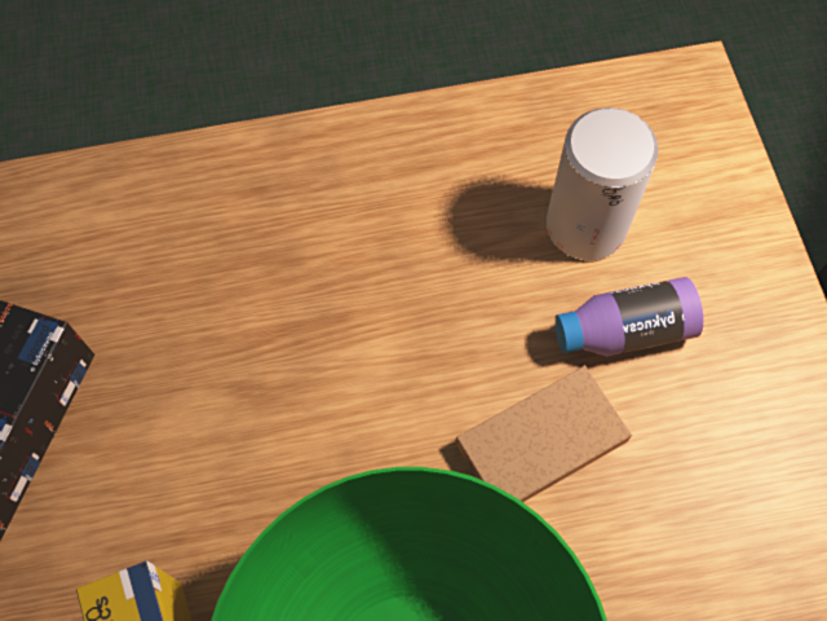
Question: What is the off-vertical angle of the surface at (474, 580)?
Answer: 53°

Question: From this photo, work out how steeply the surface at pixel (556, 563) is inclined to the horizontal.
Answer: 76°

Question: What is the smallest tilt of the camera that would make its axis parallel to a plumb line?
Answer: 24°

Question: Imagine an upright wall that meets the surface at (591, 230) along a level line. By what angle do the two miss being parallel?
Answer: 0°

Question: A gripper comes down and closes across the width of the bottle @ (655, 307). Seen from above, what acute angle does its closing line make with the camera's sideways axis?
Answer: 79°

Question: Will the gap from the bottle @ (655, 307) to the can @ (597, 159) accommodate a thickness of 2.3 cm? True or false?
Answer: true

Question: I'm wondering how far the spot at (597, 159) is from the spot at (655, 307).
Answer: 12.0 cm

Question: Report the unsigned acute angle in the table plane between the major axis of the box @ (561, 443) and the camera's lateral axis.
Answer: 29°

